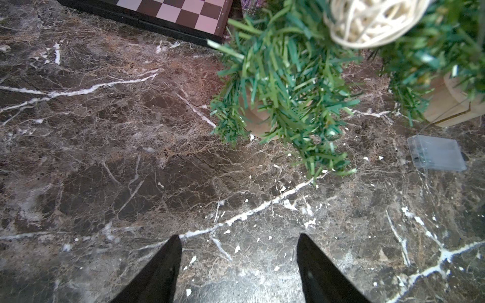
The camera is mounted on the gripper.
Operator: For the checkerboard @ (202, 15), what's the left/right correction for the gripper?
(1) 6.0 centimeters to the right
(2) 6.0 centimeters to the left
Robot: 2
Operator: Up-down offset from the TCP line to the checkerboard, per the wrist camera?
(1) 14.5 centimeters up
(2) 14.5 centimeters down
Robot: 1
Operator: how far is the checkerboard in front of gripper along the direction its pointing
(1) 29.2 centimeters
(2) 54.1 centimeters
Robot: 1
